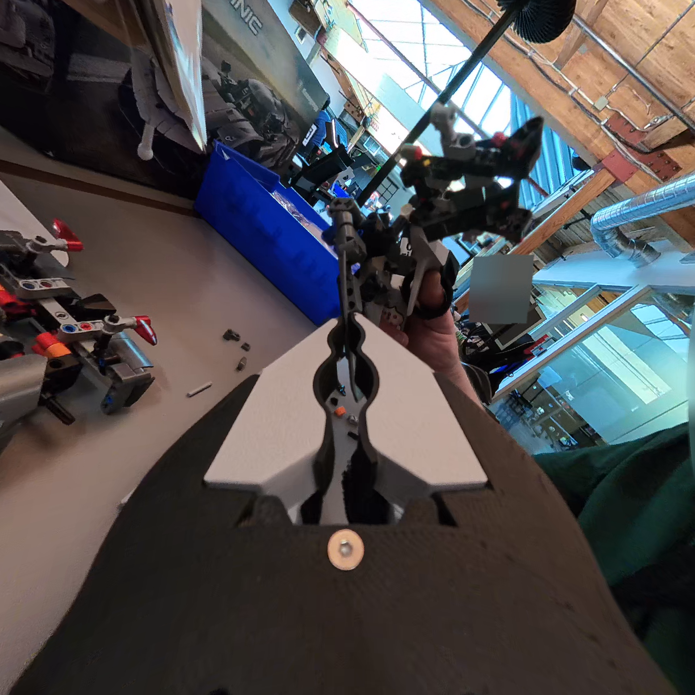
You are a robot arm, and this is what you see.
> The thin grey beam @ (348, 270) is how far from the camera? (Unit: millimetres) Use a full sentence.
In camera coordinates, the thin grey beam @ (348, 270) has a depth of 157 millimetres.
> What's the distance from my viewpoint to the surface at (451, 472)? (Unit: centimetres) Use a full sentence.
The surface at (451, 472) lies at roughly 6.5 centimetres from the camera.
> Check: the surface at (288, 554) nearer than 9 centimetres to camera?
Yep.
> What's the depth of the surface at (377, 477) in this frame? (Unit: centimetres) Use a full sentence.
In this image, the depth of the surface at (377, 477) is roughly 7.1 centimetres.
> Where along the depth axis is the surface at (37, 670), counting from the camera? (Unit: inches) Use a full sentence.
The camera is separated from the surface at (37, 670) by 1.6 inches.
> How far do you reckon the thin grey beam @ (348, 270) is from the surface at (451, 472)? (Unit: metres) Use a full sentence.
The segment joining the thin grey beam @ (348, 270) and the surface at (451, 472) has a length of 0.117 metres.
